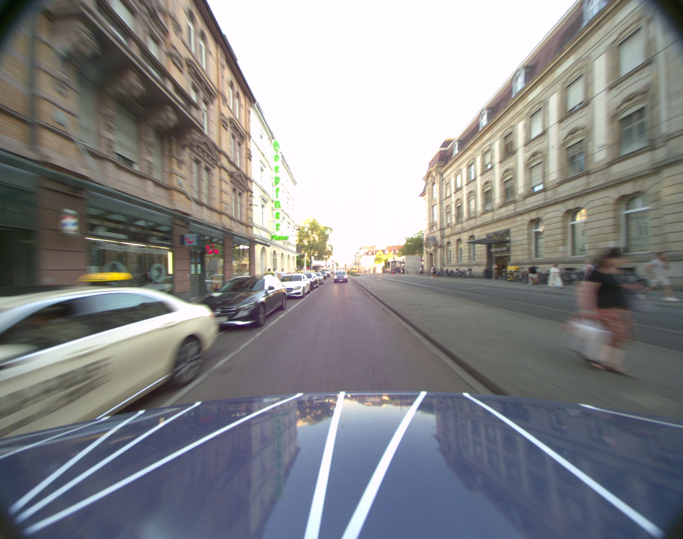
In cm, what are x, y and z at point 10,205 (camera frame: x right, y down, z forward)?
(-713, -142, 515)

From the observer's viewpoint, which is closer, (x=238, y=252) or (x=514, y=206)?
(x=238, y=252)

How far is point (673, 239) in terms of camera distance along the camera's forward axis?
11.7m

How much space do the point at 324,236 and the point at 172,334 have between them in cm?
6218

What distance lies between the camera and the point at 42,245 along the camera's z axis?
5618mm

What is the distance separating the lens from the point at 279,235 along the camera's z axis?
80.8 ft

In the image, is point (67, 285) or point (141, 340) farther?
point (67, 285)

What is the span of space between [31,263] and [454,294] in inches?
614

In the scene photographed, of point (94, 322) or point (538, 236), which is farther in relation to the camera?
point (538, 236)

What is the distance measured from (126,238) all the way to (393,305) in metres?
9.61

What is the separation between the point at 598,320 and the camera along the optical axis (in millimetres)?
2881

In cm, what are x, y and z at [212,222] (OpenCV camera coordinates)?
(-719, -271, 1320)

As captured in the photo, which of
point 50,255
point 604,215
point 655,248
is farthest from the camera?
point 604,215

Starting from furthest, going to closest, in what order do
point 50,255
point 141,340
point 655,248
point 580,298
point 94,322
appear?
point 655,248 > point 50,255 > point 94,322 > point 580,298 > point 141,340

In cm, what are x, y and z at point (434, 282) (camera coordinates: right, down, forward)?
(909, 106, 2389)

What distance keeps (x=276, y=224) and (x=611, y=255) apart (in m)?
25.7

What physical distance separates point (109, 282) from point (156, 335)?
253 inches

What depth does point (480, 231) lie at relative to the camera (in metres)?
29.0

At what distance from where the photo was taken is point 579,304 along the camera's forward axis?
9.66ft

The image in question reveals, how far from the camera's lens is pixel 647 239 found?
1387cm

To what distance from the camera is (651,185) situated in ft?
42.4

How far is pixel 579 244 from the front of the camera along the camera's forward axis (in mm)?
17715

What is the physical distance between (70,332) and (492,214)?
104ft
